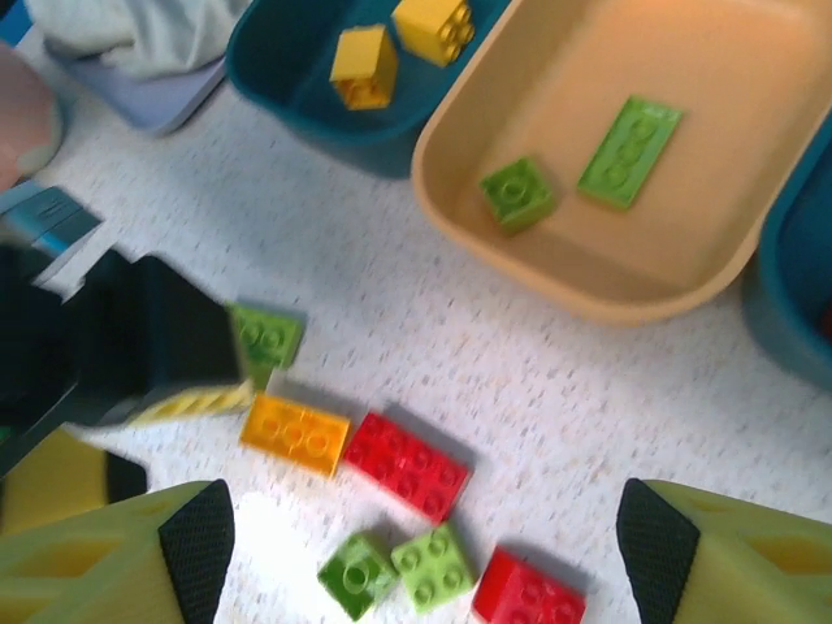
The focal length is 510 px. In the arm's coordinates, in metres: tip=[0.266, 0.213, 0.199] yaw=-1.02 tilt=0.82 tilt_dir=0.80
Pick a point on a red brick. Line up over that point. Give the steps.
Red brick: at (406, 467)
Spot straight below the gripper: (516, 494)
Error right in the image ≈ -0.055 m
Error up in the image ≈ 0.014 m
Image right, in the arm's axes = (cos(yaw), sin(yaw)) = (cos(-1.02), sin(-1.02)) = (0.523, -0.852)
Image up, in the arm's axes = (-sin(yaw), cos(yaw)) = (0.852, 0.523)
Move = error right · image right + error up · image up = -0.055 · (0.523, -0.852) + 0.014 · (0.852, 0.523) = (-0.017, 0.054) m
Target = tip + move = (0.266, 0.213) + (-0.017, 0.054) = (0.249, 0.267) m
Length of the move = √((-0.017)² + 0.054²) = 0.057 m
Lined up to begin with (within 0.02 m)? 0.057 ≥ 0.02, so no
